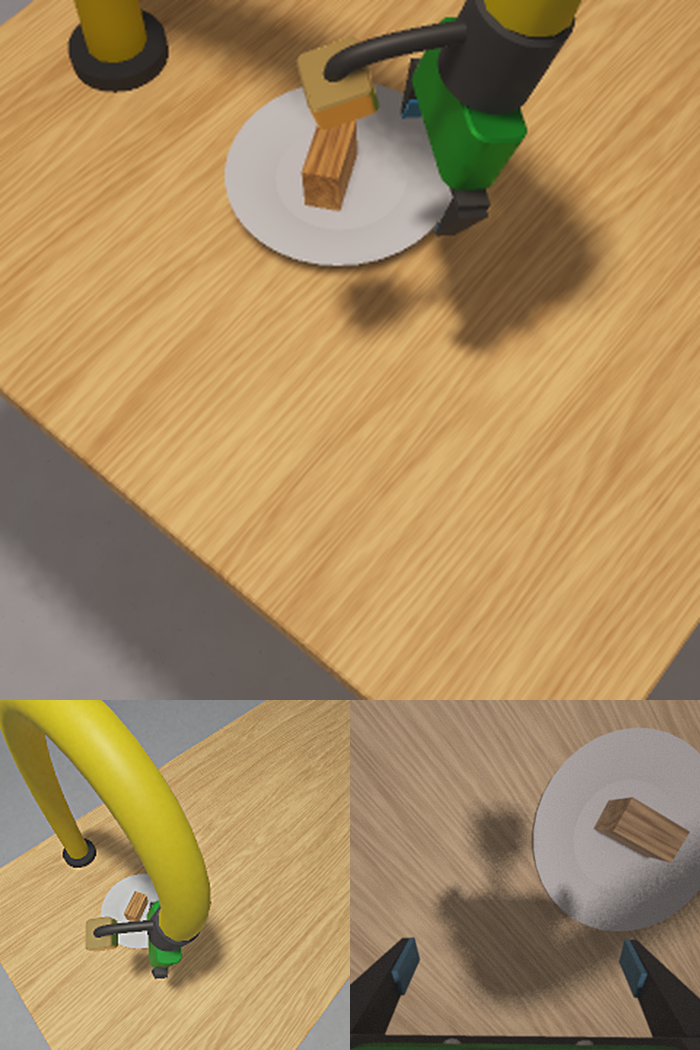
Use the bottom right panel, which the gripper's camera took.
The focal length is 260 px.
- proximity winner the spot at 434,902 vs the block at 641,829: The block at 641,829.
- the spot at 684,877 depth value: 11.1 in.
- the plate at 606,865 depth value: 10.8 in.
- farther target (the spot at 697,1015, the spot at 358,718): The spot at 358,718.
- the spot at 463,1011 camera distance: 11.6 in.
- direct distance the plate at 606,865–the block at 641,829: 2.4 in.
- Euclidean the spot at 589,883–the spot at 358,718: 10.1 in.
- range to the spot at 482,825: 10.0 in.
